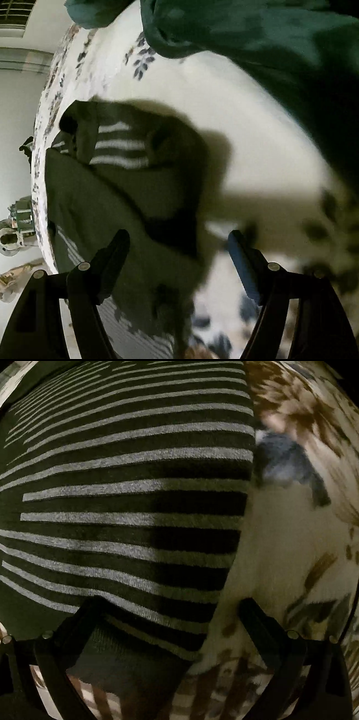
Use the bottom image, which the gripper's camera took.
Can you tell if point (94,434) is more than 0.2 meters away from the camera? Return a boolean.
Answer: false
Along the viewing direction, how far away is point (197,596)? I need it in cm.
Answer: 8.3 centimeters
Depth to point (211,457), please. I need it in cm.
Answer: 7.5 centimeters
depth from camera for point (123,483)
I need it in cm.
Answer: 8.4 centimeters
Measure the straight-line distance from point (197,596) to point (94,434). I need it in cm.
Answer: 11.9 centimeters
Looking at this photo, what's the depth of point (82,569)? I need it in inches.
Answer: 3.6 inches
